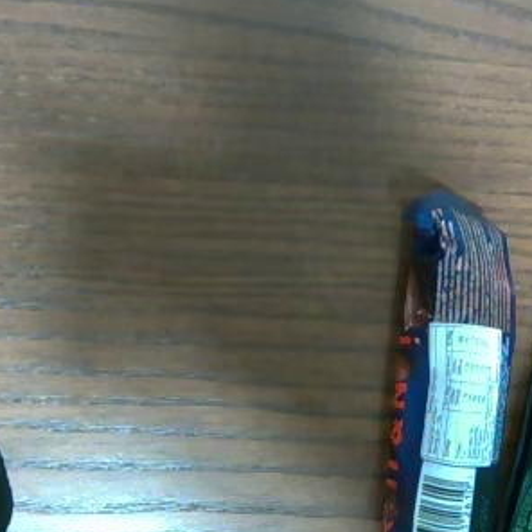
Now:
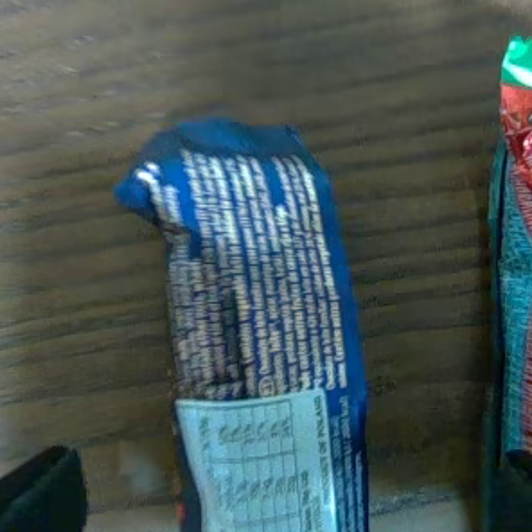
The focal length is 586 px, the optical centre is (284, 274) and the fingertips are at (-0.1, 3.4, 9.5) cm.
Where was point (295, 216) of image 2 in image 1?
[495, 249]
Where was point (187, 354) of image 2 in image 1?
[446, 300]
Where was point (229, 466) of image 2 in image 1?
[461, 354]
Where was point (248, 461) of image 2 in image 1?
[470, 353]
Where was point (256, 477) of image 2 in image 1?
[472, 361]
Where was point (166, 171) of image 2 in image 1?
[445, 213]
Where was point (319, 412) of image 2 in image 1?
[499, 340]
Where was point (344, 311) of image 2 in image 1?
[512, 298]
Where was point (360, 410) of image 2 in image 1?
[511, 345]
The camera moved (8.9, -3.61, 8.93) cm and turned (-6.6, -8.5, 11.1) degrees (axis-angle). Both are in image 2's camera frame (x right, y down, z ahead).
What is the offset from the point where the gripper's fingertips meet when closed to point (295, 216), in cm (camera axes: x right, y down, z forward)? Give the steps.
Match in image 1: (495, 249)
Lens distortion: small
With the camera's turn undone = (495, 249) rotated by (6.6, 8.5, -11.1) degrees = (587, 124)
Shift in x = 587 - 295 = 292 px
Pixels from centre = 587 - 284 = 303 px
Depth = (focal length × move right - pixels from centre × move ahead) / shift = (586 × 8.9 - 303 × 8.93) / 292 = (5215.4 - 2705.79) / 292 = 2509.61 / 292 = 8.6 cm
Right of the camera = (x - centre x) × depth / focal length = (295 - 284) × 8.6 / 586 = 0.2 cm
Down from the camera = (y - centre y) × depth / focal length = (216 - 274) × 8.6 / 586 = -0.9 cm
Offset = (right, down, depth) - fingertips = (0.2, -0.9, 8.6) - (-0.1, 3.4, 9.5) = (0.3, -4.3, -0.9) cm
Would the fingertips close on that exact spot? no
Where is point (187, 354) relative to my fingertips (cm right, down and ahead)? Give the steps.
Match in image 1: (446, 300)
Lens distortion: small
With the camera's turn undone = (446, 300) rotated by (6.6, 8.5, -11.1) degrees = (540, 190)
Shift in x = 540 - 187 = 353 px
Pixels from centre = 540 - 284 = 256 px
Depth = (focal length × move right - pixels from centre × move ahead) / shift = (586 × 8.9 - 256 × 8.93) / 353 = (5215.4 - 2286.08) / 353 = 2929.32 / 353 = 8.3 cm
Right of the camera = (x - centre x) × depth / focal length = (187 - 284) × 8.3 / 586 = -1.4 cm
Down from the camera = (y - centre y) × depth / focal length = (354 - 274) × 8.3 / 586 = 1.1 cm
Offset = (right, down, depth) - fingertips = (-1.4, 1.1, 8.3) - (-0.1, 3.4, 9.5) = (-1.3, -2.3, -1.2) cm
Would the fingertips close on that exact spot? no
